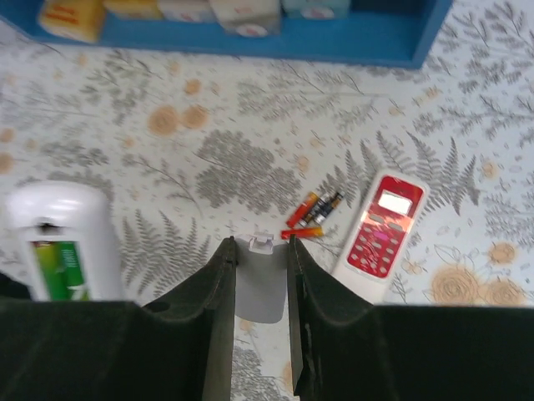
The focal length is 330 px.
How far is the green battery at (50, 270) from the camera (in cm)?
15.7
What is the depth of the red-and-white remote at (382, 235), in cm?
30.6
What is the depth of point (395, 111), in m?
0.343
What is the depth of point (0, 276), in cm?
20.3
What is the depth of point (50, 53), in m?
0.446
